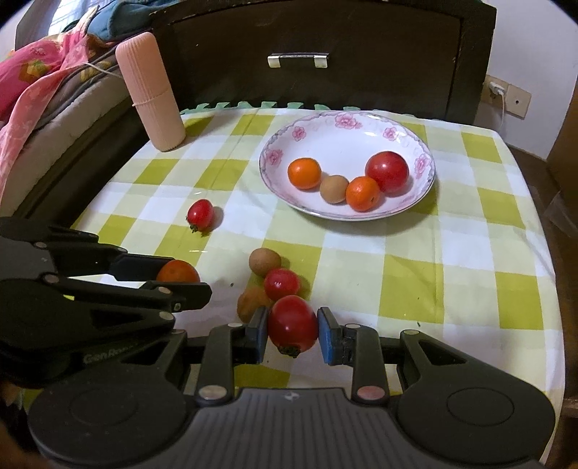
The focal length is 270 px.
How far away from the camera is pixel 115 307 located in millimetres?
91

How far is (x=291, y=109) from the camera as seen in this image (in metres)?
0.39

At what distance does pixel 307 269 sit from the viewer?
233 millimetres

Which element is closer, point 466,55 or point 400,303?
point 400,303

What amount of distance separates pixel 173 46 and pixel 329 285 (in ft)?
1.60

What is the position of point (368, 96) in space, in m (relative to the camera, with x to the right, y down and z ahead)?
(0.117, -0.234, 0.350)

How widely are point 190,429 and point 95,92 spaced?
18.74 inches

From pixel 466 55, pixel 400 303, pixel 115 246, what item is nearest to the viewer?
pixel 115 246

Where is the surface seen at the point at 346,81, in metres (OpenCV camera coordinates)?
(0.083, -0.254, 0.342)

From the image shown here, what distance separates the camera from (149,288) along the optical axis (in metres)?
0.13

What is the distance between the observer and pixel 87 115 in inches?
11.49

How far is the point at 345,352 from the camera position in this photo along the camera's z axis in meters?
0.10

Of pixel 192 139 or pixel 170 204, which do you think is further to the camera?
pixel 192 139

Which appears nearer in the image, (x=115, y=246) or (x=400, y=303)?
(x=115, y=246)

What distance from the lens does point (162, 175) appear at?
334mm

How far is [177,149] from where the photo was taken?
0.37 m

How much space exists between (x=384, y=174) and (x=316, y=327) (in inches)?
6.41

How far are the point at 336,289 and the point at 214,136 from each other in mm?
298

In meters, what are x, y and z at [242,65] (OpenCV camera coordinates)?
(-0.080, -0.306, 0.364)

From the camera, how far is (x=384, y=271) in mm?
221

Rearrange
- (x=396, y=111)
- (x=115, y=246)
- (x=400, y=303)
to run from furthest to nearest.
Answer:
1. (x=396, y=111)
2. (x=400, y=303)
3. (x=115, y=246)

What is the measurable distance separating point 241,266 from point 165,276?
8.6 cm

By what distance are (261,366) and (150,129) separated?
35.5 cm
